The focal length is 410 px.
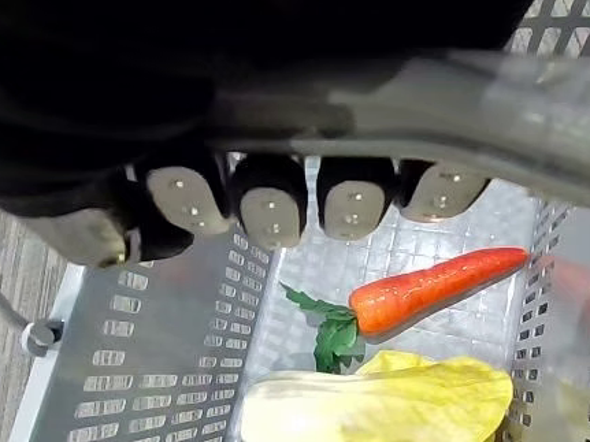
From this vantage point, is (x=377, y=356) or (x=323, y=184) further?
(x=377, y=356)

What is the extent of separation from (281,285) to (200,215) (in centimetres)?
26.6

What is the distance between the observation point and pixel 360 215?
8.9 cm

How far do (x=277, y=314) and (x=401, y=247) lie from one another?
117 mm

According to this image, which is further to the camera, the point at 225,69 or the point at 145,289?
the point at 145,289

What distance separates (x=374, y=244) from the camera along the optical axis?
340 mm

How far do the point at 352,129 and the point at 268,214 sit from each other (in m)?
0.027

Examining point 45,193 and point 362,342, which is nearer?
point 45,193

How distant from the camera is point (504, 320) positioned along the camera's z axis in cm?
28.6

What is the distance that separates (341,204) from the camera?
0.085 meters

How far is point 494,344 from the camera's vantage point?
0.286 m

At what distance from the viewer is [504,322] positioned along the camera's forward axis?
0.285 metres

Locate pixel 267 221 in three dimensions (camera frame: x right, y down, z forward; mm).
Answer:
(-6, 0, 88)

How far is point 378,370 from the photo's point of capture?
283 mm

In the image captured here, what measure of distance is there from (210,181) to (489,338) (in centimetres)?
27.8

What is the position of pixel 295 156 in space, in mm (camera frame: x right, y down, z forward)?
(0, -12, 81)

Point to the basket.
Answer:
(127,393)

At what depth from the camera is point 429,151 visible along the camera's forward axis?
2.61 inches
